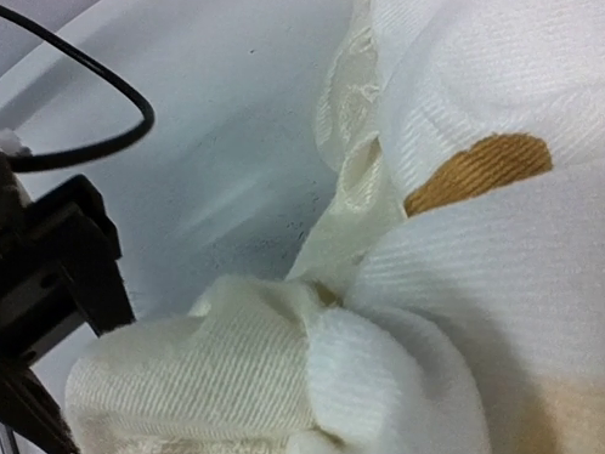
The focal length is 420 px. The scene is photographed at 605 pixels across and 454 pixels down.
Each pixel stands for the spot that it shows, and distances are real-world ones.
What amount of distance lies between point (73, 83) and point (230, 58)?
0.207 metres

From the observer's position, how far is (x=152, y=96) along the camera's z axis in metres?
0.356

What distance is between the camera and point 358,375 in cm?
5.2

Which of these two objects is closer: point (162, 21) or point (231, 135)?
point (231, 135)

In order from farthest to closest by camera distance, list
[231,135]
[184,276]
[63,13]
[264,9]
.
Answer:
[63,13]
[264,9]
[231,135]
[184,276]

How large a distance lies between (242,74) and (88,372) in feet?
1.057

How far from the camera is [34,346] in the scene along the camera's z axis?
14.9 centimetres

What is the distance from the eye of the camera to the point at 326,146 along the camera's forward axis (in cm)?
28.3

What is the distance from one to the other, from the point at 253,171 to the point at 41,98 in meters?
0.332

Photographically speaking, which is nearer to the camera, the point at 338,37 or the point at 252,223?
the point at 252,223

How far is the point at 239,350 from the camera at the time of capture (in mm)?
58

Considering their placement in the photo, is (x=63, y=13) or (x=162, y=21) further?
(x=63, y=13)

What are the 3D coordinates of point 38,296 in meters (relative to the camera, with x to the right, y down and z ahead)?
(-0.101, 0.026, 0.136)

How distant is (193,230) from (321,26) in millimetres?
219

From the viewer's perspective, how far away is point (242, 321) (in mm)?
62

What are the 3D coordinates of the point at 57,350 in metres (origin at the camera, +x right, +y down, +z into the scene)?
(-0.175, 0.088, 0.255)

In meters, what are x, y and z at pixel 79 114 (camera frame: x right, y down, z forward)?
(-0.227, -0.117, 0.376)

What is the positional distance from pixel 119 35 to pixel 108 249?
407 millimetres

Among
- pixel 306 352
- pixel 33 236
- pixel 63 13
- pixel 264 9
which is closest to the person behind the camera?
pixel 306 352

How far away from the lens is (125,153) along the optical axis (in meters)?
0.328

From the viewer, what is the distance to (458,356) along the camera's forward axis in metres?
0.053

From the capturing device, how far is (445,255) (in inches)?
2.44

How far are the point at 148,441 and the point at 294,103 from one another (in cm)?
28.2
